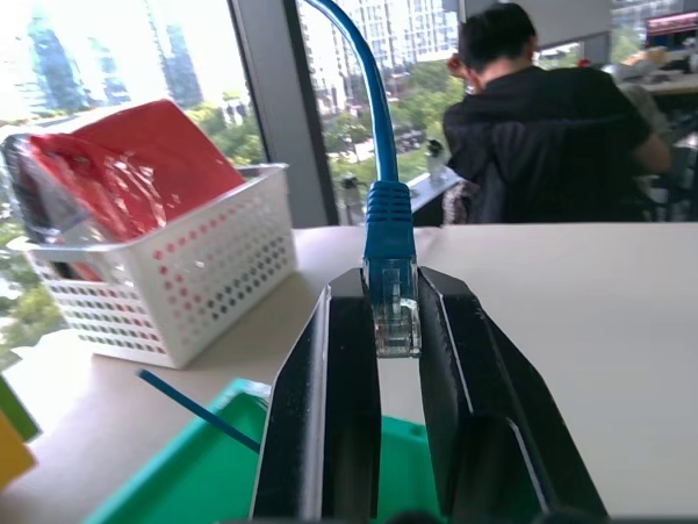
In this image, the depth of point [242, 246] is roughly 51.5 centimeters.
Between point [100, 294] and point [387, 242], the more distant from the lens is point [100, 294].
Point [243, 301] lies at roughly 52.9 centimeters from the camera.
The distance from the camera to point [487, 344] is 6.9 centimeters.
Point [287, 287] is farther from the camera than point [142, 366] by 9.8 centimeters.
